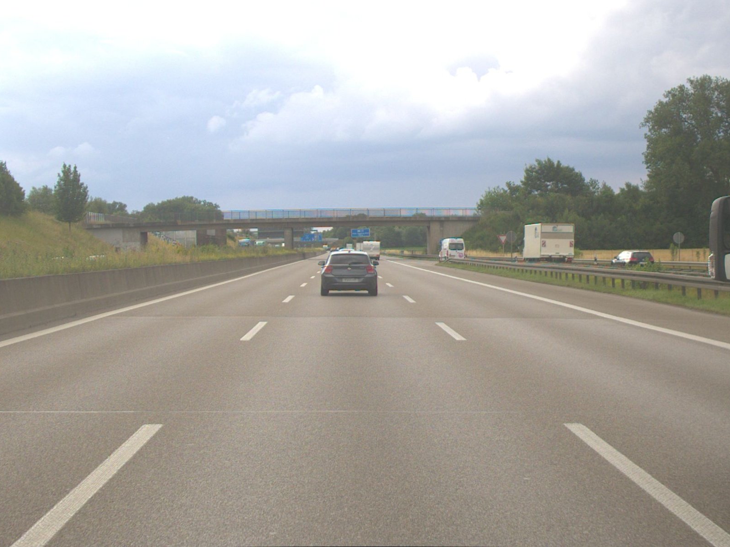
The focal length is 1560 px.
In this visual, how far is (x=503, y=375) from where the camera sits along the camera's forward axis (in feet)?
59.7

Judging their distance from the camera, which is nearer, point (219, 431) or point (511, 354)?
point (219, 431)

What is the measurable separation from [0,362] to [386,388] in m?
6.02

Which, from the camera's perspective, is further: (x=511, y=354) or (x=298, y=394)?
(x=511, y=354)

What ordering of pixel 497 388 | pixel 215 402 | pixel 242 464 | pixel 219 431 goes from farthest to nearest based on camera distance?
1. pixel 497 388
2. pixel 215 402
3. pixel 219 431
4. pixel 242 464

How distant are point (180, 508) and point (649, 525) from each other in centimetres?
265

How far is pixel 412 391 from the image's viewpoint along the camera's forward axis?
16210mm

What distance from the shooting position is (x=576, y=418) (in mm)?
13701

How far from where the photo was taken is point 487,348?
23.1m

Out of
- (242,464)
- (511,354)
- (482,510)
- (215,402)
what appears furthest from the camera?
(511,354)

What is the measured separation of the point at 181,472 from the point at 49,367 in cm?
884

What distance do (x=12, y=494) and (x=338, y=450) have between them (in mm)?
2857

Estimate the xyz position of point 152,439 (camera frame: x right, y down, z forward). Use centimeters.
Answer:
(-165, 128, 1213)

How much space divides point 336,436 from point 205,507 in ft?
11.1

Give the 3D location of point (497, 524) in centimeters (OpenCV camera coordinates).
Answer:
(73, 137, 855)

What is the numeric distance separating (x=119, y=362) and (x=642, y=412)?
807cm

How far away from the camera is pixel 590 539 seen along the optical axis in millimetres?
8150

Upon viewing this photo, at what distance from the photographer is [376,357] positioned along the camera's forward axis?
21.0 metres

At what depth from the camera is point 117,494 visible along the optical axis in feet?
31.0

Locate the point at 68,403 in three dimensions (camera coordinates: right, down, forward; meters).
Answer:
(-2.81, 1.22, 14.80)

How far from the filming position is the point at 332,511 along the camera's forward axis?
8.86m

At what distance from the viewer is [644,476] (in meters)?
10.3
